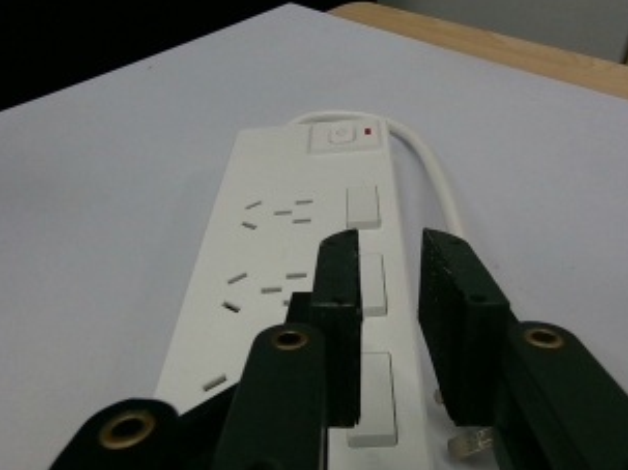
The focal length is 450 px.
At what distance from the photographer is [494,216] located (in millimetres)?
215

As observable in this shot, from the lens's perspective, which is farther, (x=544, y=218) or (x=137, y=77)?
(x=137, y=77)

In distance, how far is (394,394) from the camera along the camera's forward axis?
0.133 m

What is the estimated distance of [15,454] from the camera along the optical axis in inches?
6.51

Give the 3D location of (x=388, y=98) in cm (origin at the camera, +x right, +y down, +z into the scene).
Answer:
(5.3, -9.6, 31.3)

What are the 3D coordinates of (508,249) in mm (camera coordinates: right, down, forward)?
(89, 7, 198)

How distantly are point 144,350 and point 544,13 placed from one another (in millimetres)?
1442

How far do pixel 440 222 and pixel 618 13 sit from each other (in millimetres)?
1287

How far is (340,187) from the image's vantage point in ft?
0.683

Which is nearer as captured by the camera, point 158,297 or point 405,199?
point 158,297

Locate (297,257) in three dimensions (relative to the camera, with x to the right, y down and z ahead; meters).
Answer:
(-0.006, 0.009, 0.180)

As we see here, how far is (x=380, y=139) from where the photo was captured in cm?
23.3

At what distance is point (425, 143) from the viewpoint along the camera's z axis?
0.267 m

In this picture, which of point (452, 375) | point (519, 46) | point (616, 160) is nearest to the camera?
point (452, 375)

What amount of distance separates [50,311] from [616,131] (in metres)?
0.313

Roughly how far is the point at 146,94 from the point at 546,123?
29.8 centimetres

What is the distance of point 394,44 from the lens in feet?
1.236

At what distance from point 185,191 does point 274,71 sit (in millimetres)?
155

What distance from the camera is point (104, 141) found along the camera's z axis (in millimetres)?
323

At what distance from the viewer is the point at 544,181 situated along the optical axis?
8.96 inches

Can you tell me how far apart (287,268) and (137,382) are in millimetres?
72

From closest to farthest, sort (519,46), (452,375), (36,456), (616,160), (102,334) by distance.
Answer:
1. (452,375)
2. (36,456)
3. (102,334)
4. (616,160)
5. (519,46)

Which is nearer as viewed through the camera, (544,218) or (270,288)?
(270,288)
